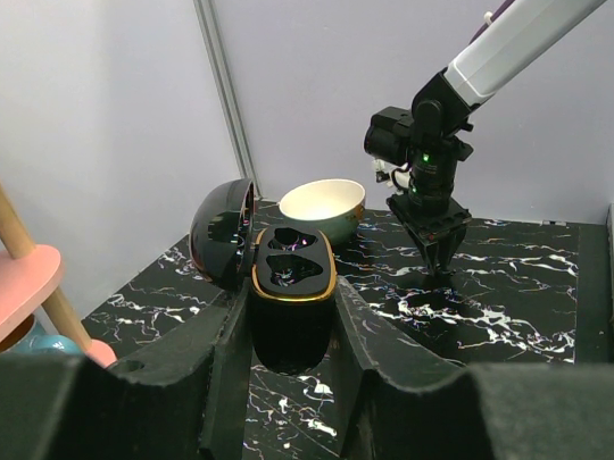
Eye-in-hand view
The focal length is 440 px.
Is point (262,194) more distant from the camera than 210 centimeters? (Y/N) N
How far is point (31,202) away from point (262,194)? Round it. 54 centimeters
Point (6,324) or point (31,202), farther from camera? point (31,202)
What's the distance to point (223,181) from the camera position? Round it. 102 centimeters
